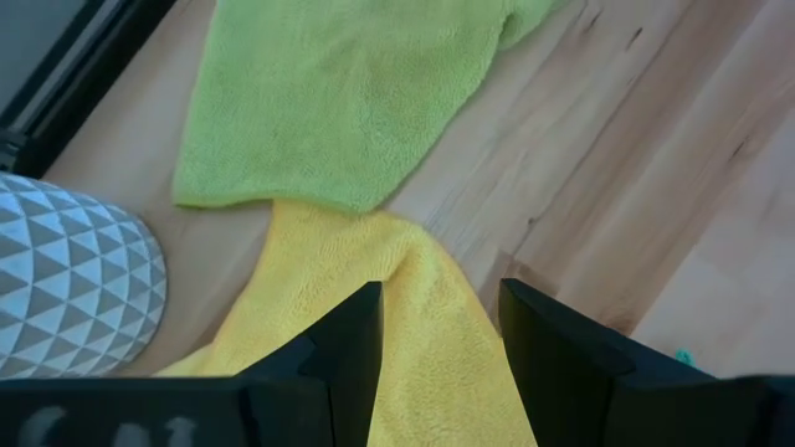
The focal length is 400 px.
1. Is it an upward or downward move in the gripper's image to point at the yellow cloth located at [410, 323]?
Down, in the image.
2. From the jaws, how far left or right is the yellow cloth located at [410, 323], in centimetres?
0.5 cm to the left, approximately.
3. How far in front of the tool tip does the yellow cloth located at [410, 323] sit along the tool axis, ignoring sideways offset, in centimetres?
About 10.8 cm, forward only.
